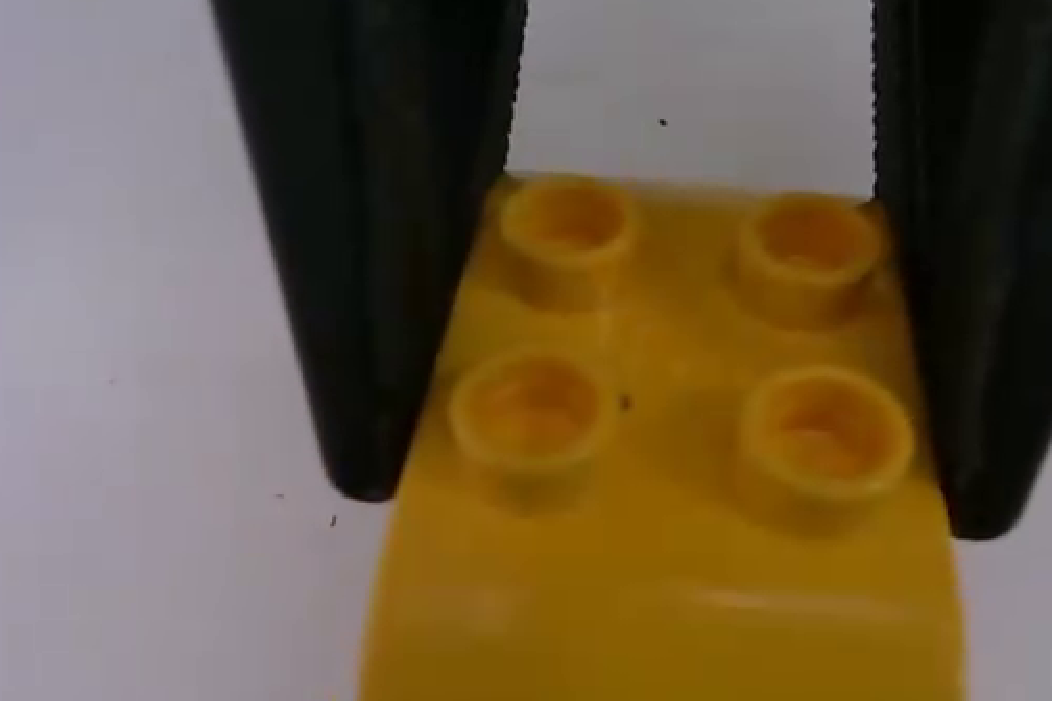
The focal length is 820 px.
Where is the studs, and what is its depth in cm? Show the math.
Position in the image: (827, 437)
Edge pixels: (739, 449), (913, 449)
Size in pixels = 913 - 739 = 174 px
True size ≈ 1.0 cm
Distance = focal length · true size / size in pixels = 820 · 1.0 / 174 = 4.7 cm
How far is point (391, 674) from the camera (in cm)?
4.7
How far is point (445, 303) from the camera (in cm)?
5.4
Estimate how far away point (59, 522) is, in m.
0.116
